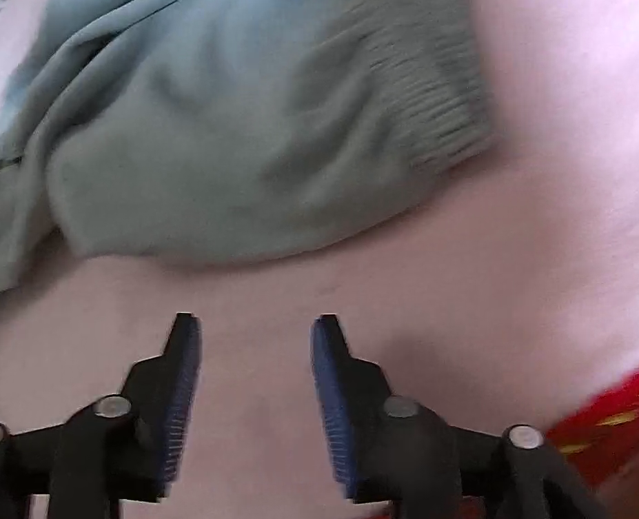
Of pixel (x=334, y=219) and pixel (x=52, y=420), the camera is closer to pixel (x=334, y=219).
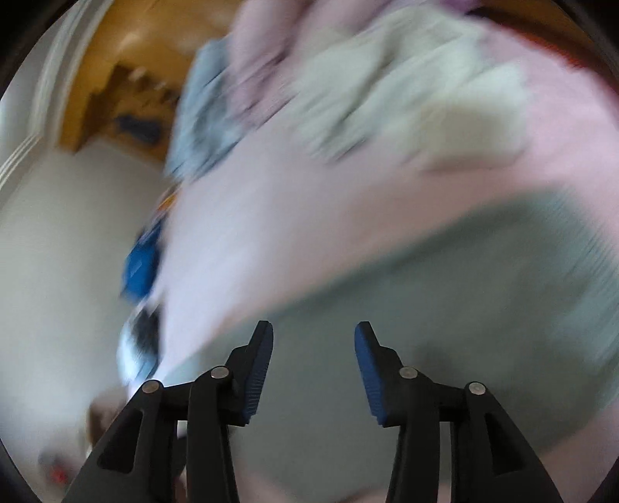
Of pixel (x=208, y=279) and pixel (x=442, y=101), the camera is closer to pixel (x=442, y=101).
